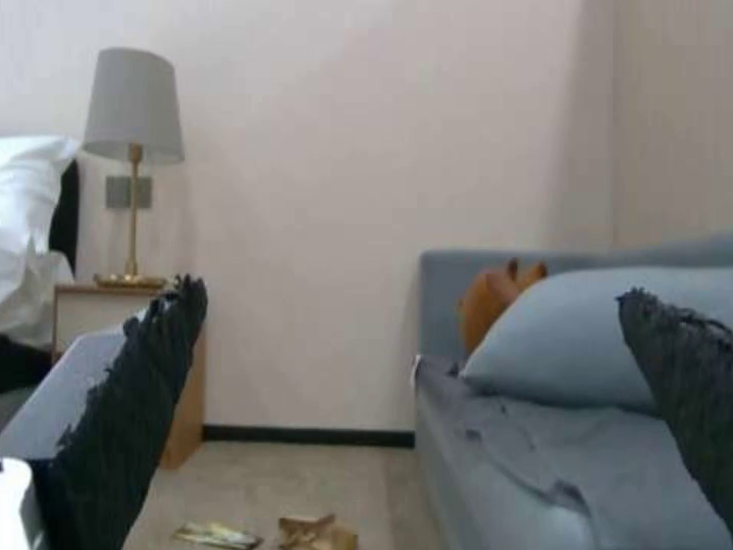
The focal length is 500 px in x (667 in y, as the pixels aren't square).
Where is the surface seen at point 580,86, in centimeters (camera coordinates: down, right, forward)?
(-56.6, 85.8, 200.0)

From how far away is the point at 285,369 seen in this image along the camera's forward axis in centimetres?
194.8

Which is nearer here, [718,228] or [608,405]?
[608,405]

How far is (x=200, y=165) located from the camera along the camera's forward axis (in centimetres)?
197.7

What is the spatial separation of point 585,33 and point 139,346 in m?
2.25

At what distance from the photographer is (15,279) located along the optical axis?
1.34 meters

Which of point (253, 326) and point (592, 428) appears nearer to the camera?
point (592, 428)

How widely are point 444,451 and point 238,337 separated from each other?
3.847 feet

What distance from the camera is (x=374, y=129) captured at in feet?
6.52

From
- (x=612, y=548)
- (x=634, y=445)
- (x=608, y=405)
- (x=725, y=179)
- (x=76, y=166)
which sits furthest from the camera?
(x=76, y=166)

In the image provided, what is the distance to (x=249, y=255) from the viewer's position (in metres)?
1.97

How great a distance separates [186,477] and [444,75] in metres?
1.46

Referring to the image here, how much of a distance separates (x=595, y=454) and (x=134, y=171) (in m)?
1.65

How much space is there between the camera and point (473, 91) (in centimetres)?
199.5

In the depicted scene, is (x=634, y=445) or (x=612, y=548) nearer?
(x=612, y=548)

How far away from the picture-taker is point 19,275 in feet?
4.43

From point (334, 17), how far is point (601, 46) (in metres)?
1.07

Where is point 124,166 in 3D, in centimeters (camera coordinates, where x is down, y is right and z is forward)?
(-31.7, -95.0, 195.8)

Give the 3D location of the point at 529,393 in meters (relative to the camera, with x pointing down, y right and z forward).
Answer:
(0.160, 0.292, 0.882)

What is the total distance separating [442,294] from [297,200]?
2.092 ft

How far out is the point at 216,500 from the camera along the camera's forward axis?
1.38m

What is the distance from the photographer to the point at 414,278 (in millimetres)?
1970

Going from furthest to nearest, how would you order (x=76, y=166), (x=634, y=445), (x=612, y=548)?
(x=76, y=166) → (x=634, y=445) → (x=612, y=548)
